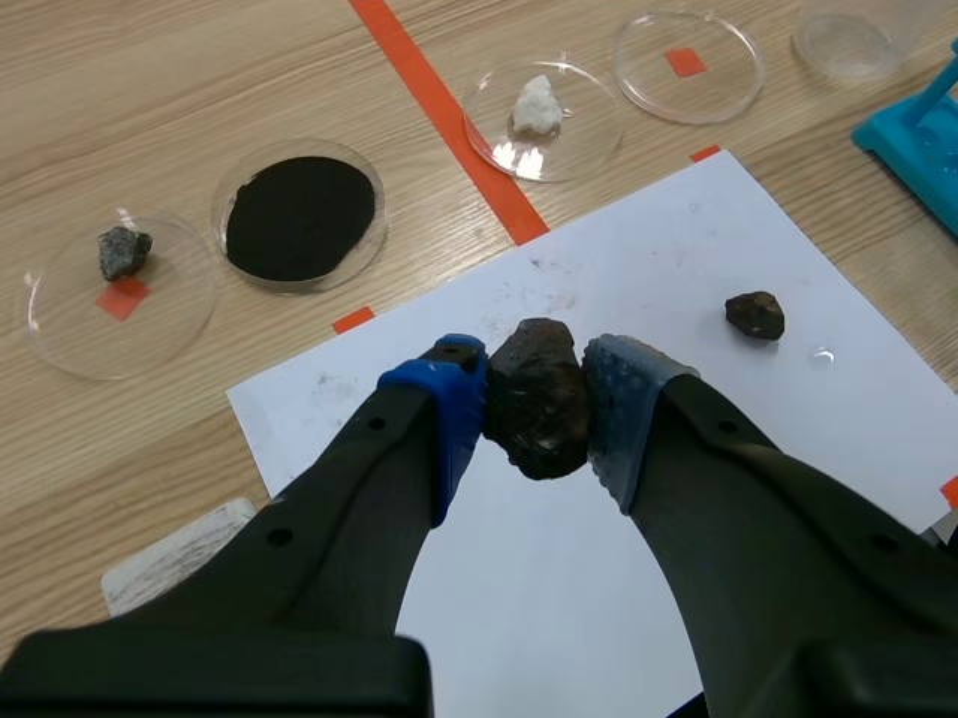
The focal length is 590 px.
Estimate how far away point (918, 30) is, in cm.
35.3
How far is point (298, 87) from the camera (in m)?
0.334
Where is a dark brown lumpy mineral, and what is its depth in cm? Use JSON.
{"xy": [539, 419], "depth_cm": 12.8}
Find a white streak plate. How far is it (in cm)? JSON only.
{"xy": [172, 558], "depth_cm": 22.6}
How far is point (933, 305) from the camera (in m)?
0.291
